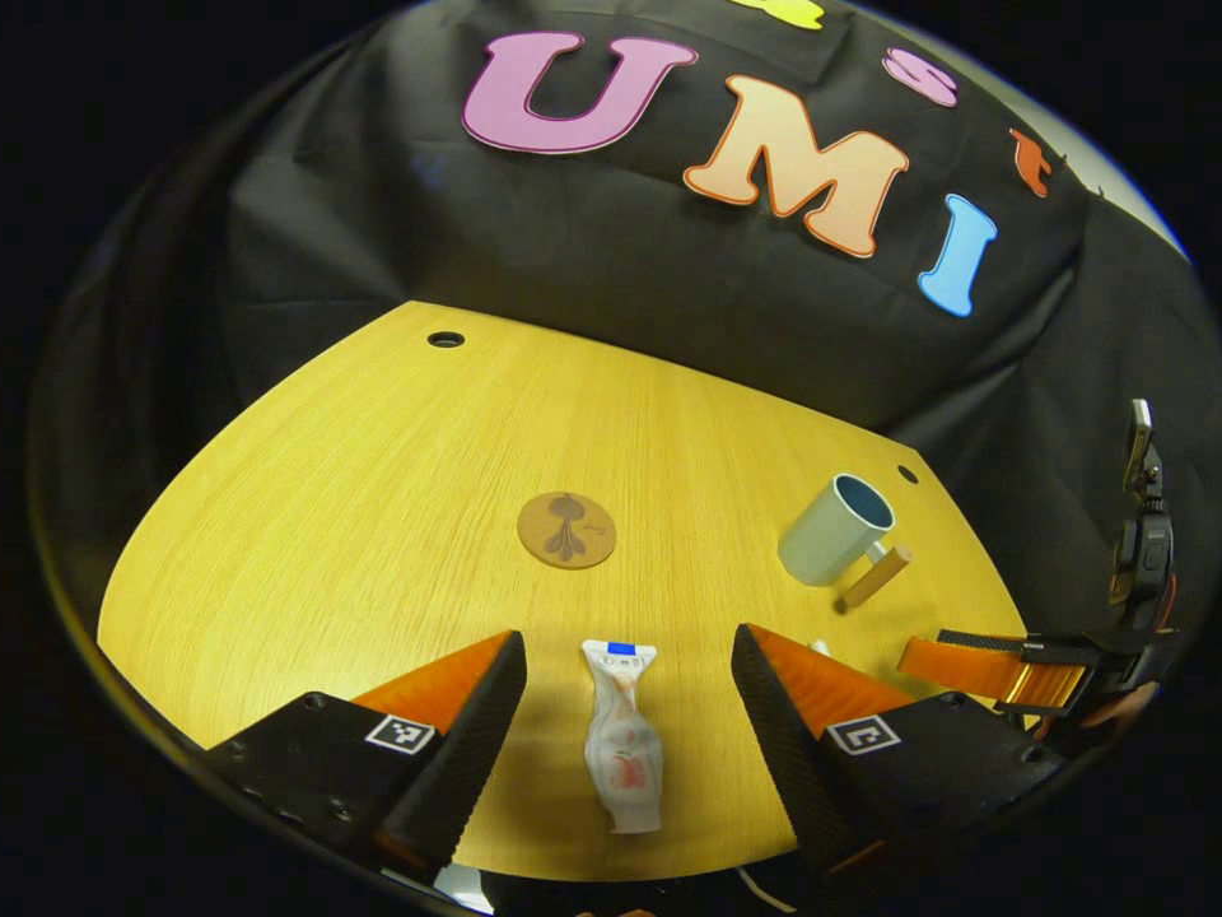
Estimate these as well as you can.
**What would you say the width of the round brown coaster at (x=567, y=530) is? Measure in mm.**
I'd estimate 80mm.

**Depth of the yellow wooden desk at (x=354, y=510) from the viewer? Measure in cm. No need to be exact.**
27cm or so.

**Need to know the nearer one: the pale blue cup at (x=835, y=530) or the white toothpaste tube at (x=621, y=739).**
Pretty sure it's the white toothpaste tube.

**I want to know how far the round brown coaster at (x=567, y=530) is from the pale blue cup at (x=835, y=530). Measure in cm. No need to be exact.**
Approximately 22cm.

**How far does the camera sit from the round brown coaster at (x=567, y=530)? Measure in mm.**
319mm from the camera.

